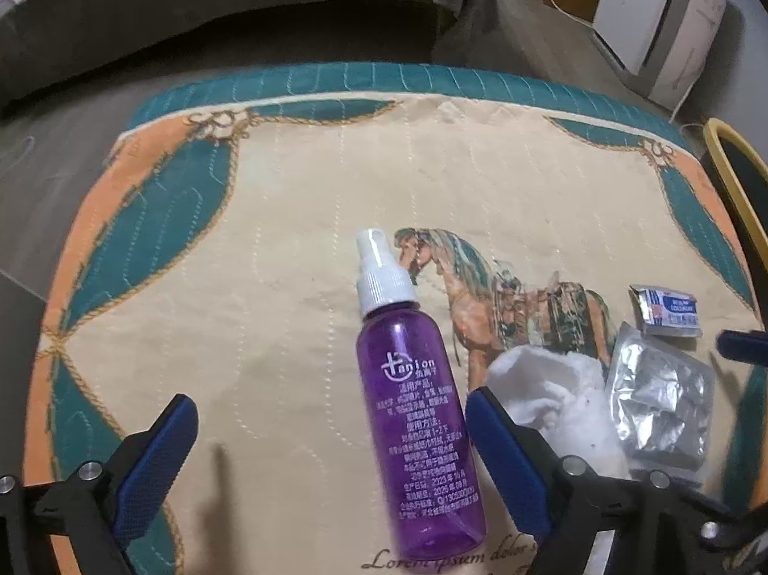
Query: To grasp the purple spray bottle at (407, 376), what opening width is needed?
[A] 1.7 centimetres [B] 3.0 centimetres
Result: B
Query: Looking at this photo, what's the depth of the purple spray bottle at (407, 376)?
[A] 7.7 centimetres [B] 11.1 centimetres
Result: B
